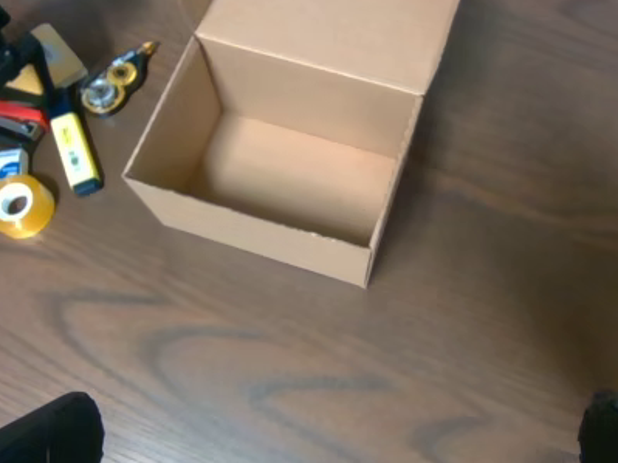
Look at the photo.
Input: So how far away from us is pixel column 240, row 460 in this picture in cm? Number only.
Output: 38.9
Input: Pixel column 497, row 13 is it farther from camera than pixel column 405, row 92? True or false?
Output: True
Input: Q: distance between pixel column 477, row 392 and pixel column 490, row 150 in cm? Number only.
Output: 22.4
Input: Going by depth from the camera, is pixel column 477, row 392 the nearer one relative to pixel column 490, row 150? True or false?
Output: True
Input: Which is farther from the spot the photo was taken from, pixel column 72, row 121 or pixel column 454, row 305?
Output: pixel column 72, row 121
